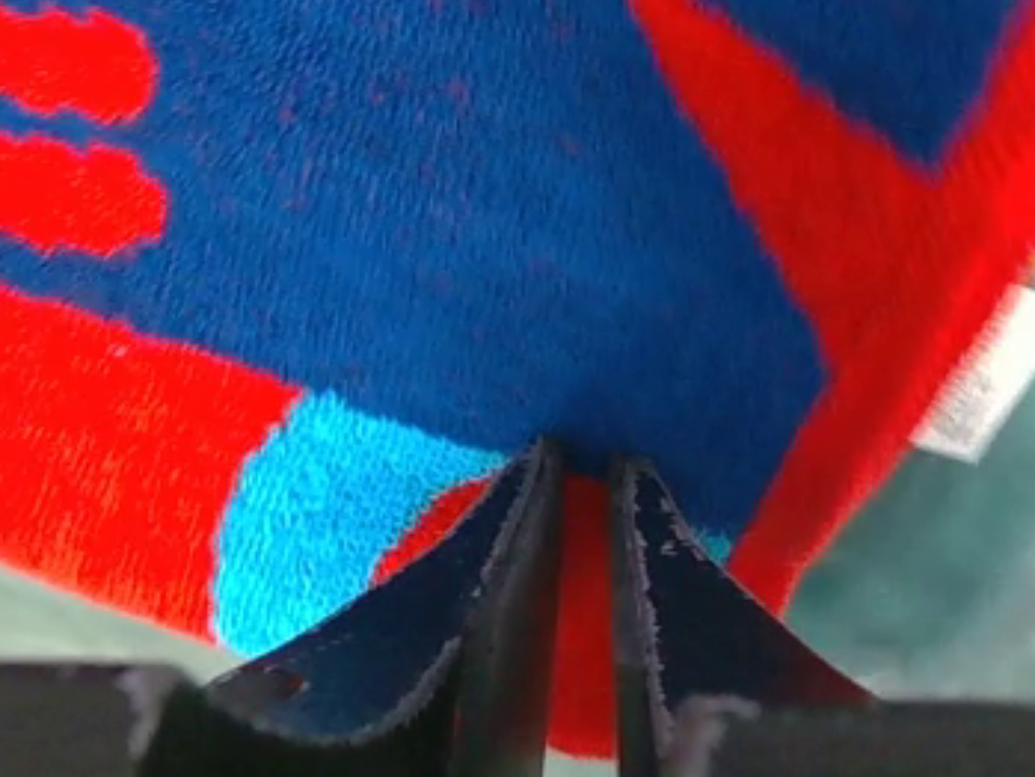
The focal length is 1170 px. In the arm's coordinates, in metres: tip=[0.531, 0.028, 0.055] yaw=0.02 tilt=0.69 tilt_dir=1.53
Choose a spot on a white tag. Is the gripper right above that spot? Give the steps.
White tag: at (1021, 354)
Spot straight below the gripper: (584, 472)
Gap right in the image: about 0.069 m
Gap up in the image: about 0.009 m
Image right, in the arm's axes = (cos(yaw), sin(yaw)) = (cos(0.02), sin(0.02)) = (1.000, 0.020)
Image up, in the arm's axes = (-sin(yaw), cos(yaw)) = (-0.020, 1.000)
Move = gap right * image right + gap up * image up = 0.069 * (1.000, 0.020) + 0.009 * (-0.020, 1.000) = (0.069, 0.010) m
Target = tip + move = (0.531, 0.028) + (0.069, 0.010) = (0.600, 0.038) m
Length of the move = sqrt(0.069^2 + 0.010^2) = 0.070 m
Lined up (within 0.02 m)? 0.070 >= 0.02, so no
